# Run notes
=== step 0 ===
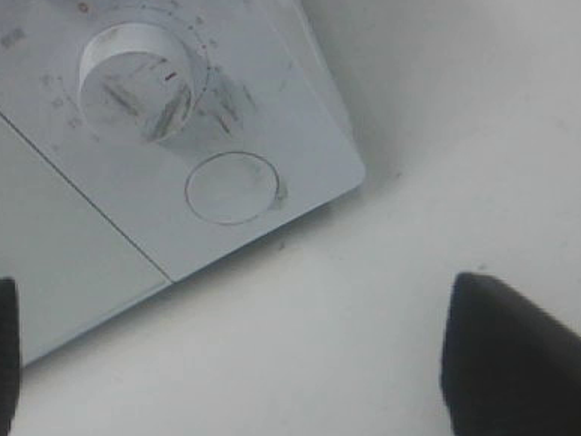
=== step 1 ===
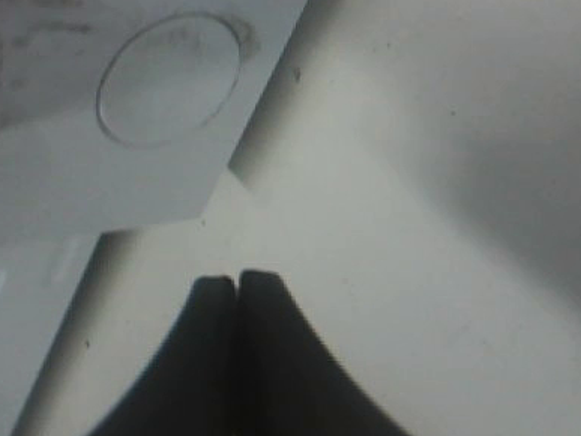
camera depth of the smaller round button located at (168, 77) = 0.154 m
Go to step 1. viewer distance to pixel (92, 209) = 0.171 m
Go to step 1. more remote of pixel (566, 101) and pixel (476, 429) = pixel (476, 429)
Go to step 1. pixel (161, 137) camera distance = 0.166 m
